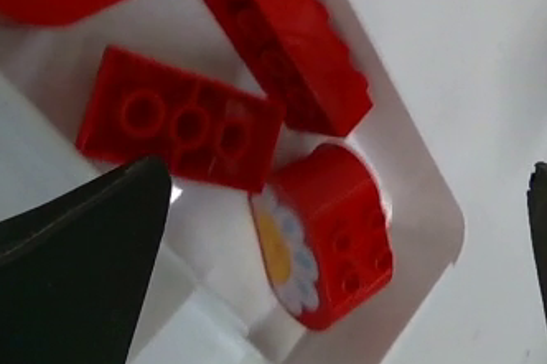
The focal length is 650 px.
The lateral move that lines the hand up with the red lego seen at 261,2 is 0.026 metres to the left.
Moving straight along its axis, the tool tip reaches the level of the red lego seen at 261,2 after 0.066 metres.
